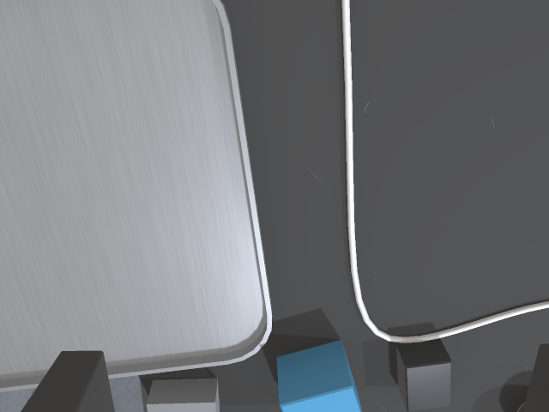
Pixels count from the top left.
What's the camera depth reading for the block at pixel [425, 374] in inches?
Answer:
12.8
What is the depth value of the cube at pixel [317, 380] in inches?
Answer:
12.3
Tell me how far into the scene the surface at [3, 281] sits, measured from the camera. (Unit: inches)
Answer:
12.3
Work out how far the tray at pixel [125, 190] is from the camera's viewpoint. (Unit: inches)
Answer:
11.5
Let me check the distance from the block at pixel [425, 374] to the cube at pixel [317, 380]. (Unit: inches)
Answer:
2.7
